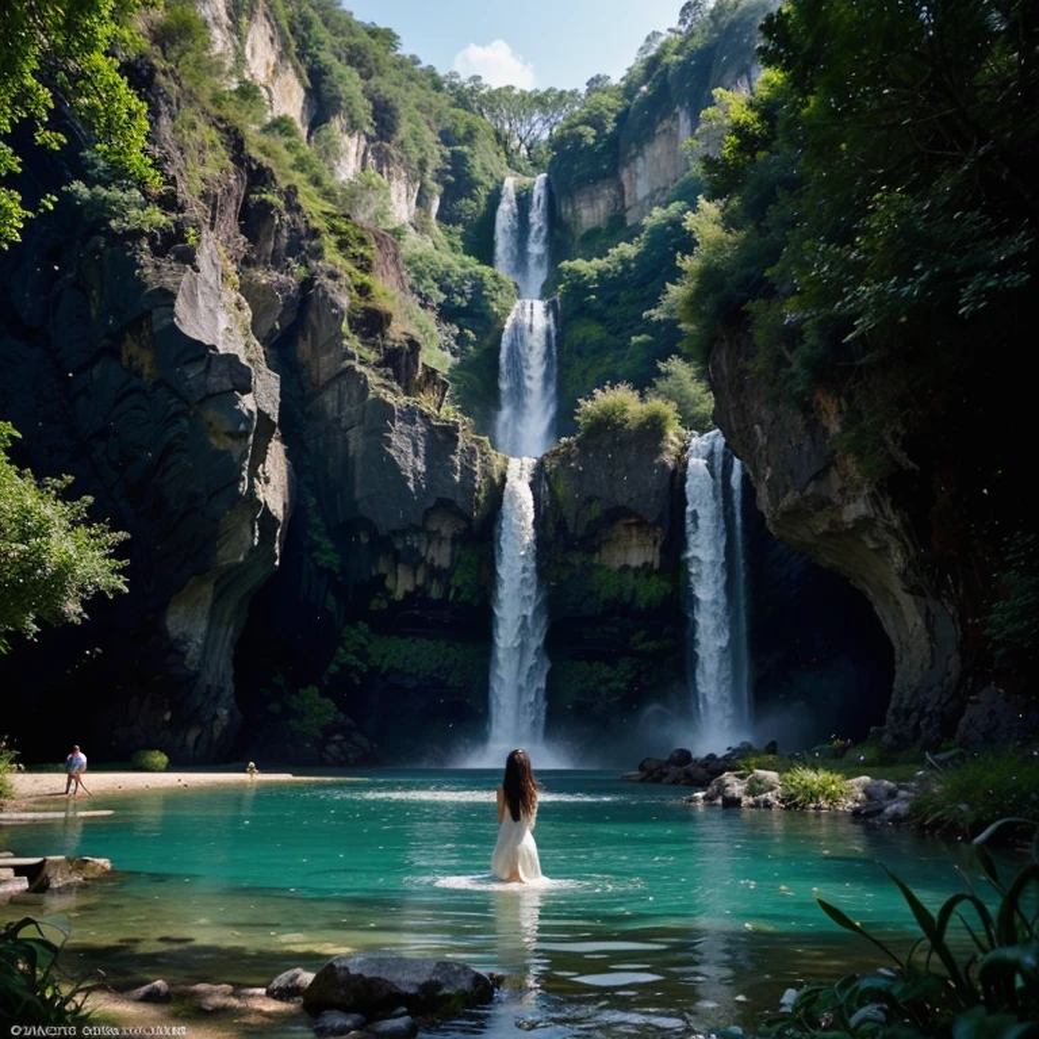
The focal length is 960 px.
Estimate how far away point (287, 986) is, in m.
5.176
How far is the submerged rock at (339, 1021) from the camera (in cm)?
460.5
